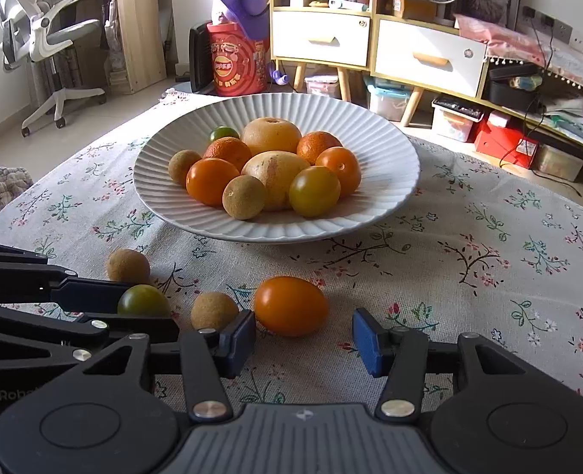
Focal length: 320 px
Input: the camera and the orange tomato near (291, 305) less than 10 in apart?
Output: Yes
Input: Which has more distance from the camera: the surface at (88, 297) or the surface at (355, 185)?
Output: surface at (355, 185)
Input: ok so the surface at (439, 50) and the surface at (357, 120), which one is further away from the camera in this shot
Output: surface at (439, 50)
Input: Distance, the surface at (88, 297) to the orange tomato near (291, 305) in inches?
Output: 4.1
